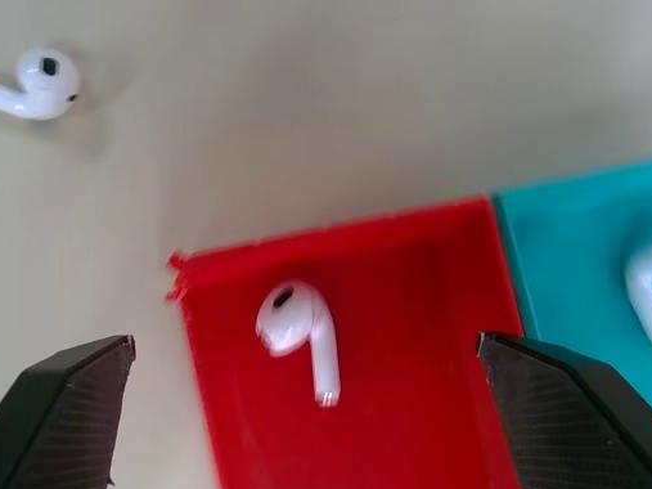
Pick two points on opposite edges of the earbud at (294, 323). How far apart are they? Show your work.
Actual size ≈ 3.0 cm
Edges: (268, 296), (338, 368)
Apparent size = √((338 − 268)² + (368 − 296)²) = 100 px
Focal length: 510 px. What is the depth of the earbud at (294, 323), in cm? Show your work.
Depth = focal length × actual size ÷ apparent size = 510 × 3.0 ÷ 100 = 15.3 cm
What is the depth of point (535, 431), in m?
0.082
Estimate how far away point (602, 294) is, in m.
0.163
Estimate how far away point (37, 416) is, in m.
0.065
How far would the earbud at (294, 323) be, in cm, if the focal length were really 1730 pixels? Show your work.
Depth = focal length × actual size ÷ apparent size = 1730 × 3.0 ÷ 100 = 51.9 cm
